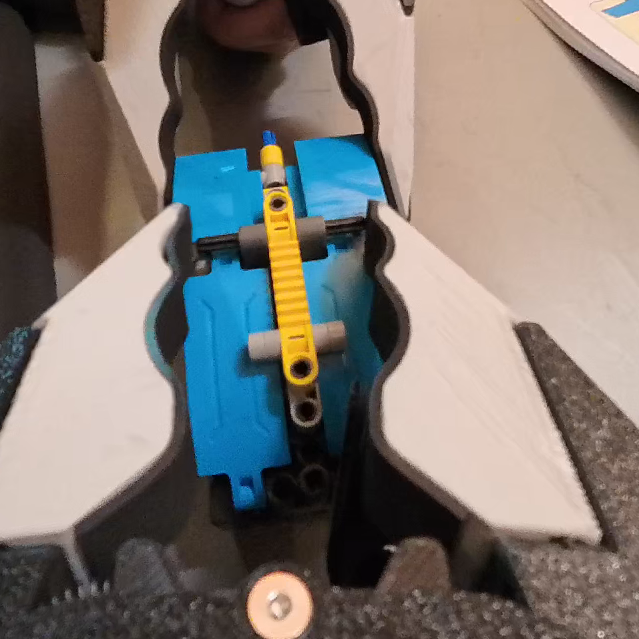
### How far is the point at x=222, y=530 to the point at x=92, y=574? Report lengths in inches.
4.4

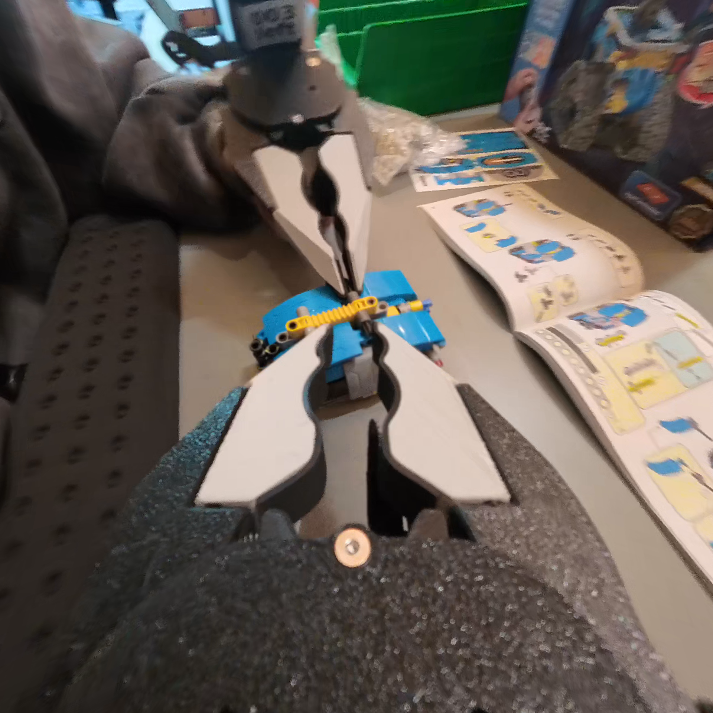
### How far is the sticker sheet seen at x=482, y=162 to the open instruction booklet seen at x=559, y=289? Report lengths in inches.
9.0

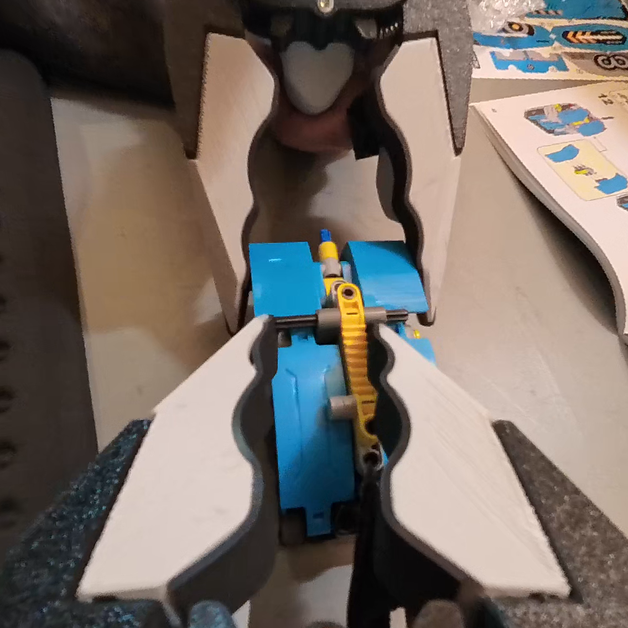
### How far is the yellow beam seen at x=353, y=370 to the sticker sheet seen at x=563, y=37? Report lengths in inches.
14.5

